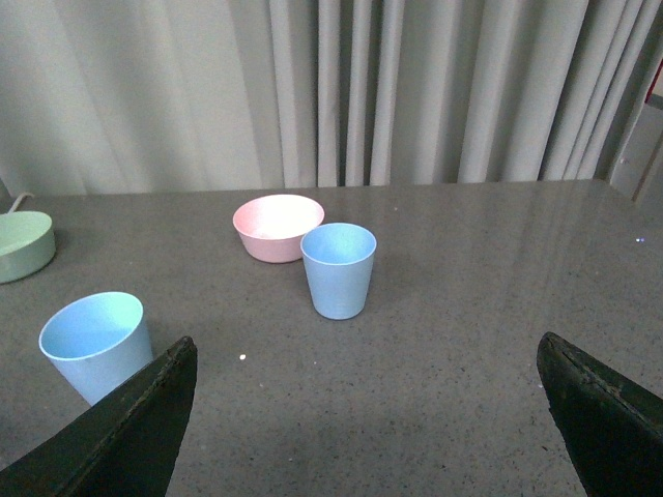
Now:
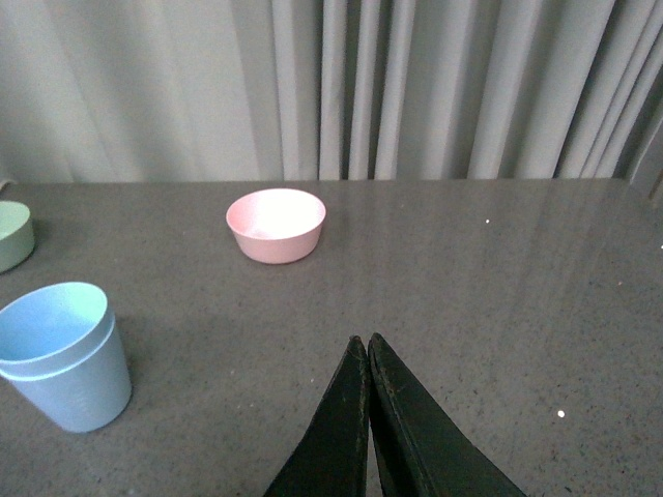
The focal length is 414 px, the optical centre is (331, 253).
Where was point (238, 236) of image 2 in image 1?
[244, 238]
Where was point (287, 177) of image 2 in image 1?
[287, 185]
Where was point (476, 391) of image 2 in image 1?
[463, 369]
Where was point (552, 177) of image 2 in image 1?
[537, 179]
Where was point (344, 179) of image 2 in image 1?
[341, 186]
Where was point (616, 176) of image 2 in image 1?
[597, 176]
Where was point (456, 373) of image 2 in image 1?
[445, 353]
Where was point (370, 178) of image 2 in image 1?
[365, 184]
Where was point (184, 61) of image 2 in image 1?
[191, 79]
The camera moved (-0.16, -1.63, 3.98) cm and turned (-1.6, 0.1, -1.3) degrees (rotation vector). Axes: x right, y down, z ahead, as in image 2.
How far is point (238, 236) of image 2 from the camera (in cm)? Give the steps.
In image 1: (244, 238)
Lens distortion: small
With the camera's turn undone = (244, 238) rotated by (1.6, -0.1, 1.3) degrees = (244, 224)
Disparity in y = 224 − 236 = -12 px
Pixels from centre = 224 − 253 = -29 px
Depth = (focal length × move down − pixels from centre × move ahead) / disparity = (414 × (-1.63) − (-29) × 3.98) / (-12) = (-674.82 − (-115.42)) / (-12) = -559.4 / (-12) = 46.6 cm
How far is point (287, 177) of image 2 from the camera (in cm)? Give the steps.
In image 1: (287, 185)
Lens distortion: small
With the camera's turn undone = (287, 185) rotated by (1.6, -0.1, 1.3) degrees = (288, 172)
Disparity in y = 172 − 177 = -5 px, too small to triangulate
Estimated depth ≈ 67.7 cm
